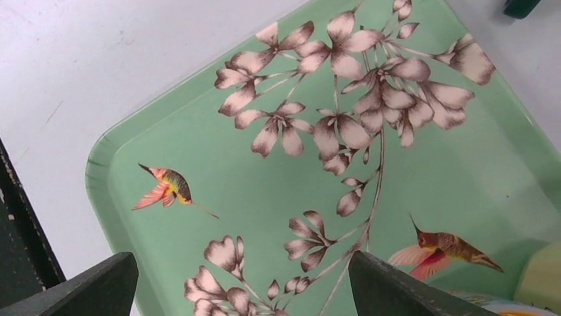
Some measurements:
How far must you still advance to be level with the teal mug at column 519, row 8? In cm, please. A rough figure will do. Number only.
19

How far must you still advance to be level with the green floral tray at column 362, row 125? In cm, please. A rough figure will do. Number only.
16

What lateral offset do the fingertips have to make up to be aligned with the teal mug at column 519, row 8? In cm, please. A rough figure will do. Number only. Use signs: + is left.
-19

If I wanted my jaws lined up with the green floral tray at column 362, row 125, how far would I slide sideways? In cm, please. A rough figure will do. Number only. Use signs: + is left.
-9

